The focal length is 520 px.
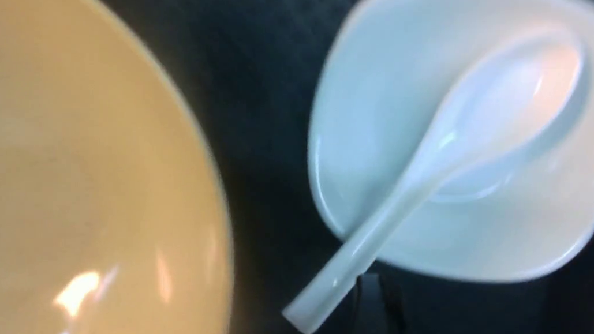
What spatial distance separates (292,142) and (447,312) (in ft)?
0.358

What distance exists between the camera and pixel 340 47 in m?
0.205

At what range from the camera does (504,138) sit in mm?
218

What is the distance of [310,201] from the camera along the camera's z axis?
24.5cm

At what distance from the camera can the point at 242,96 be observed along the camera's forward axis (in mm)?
240

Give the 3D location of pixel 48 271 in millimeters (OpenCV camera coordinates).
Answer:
(-115, 49, 246)

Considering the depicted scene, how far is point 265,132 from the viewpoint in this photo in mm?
242

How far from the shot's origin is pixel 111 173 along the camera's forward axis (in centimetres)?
22.8

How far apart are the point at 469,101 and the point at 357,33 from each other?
5.5cm

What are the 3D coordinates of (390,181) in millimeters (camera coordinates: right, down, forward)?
(40, 7, 225)

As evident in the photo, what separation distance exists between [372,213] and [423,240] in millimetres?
25

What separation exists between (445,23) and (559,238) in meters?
0.100

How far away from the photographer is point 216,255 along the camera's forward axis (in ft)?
0.601

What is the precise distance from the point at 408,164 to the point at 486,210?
0.133 feet

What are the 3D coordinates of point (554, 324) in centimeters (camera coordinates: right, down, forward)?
(11.7, 7.2, 23.5)

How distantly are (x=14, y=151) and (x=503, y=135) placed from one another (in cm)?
21.0

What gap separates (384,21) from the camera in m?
0.205

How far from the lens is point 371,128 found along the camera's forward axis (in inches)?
8.73
